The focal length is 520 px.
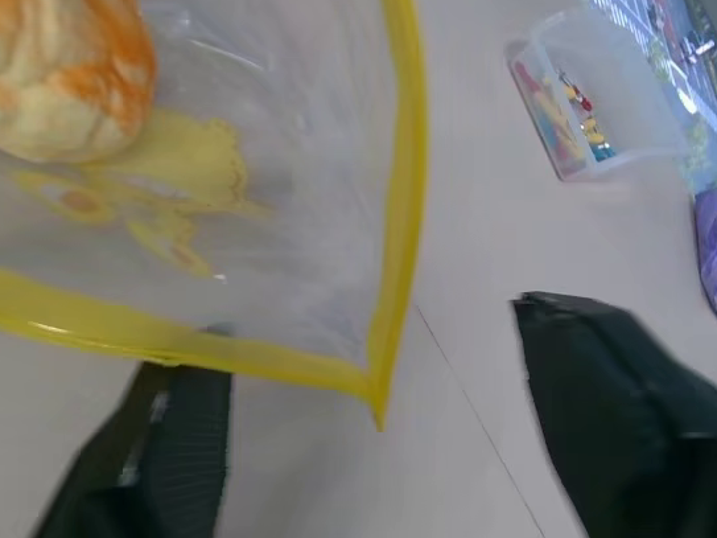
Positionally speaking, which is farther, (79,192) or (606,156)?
(606,156)

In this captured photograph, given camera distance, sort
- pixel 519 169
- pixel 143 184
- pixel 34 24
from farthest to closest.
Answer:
pixel 519 169 → pixel 143 184 → pixel 34 24

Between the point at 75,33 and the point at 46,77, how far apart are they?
12 millimetres

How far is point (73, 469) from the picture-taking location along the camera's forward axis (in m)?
0.062

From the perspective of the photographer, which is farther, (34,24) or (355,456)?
(355,456)

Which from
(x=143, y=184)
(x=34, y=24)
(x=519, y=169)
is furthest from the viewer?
(x=519, y=169)

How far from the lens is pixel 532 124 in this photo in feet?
1.038

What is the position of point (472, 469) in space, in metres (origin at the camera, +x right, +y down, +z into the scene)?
(0.039, 0.070, 0.183)

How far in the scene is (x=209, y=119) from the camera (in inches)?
6.99

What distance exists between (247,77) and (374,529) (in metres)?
0.156

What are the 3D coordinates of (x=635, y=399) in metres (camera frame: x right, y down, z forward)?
(0.034, 0.016, 0.066)

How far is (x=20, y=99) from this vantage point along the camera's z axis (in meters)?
0.110

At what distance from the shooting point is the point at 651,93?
1.167 ft

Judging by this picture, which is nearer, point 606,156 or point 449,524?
point 449,524

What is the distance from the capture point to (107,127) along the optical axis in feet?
0.405

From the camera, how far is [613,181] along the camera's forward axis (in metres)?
0.347

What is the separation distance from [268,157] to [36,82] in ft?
0.274

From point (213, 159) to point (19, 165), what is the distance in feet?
0.191

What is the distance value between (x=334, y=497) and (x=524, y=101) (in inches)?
10.39

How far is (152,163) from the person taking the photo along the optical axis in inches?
6.02

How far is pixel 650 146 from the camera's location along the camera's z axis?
1.156ft

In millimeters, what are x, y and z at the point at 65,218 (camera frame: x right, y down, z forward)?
(-75, -13, 129)
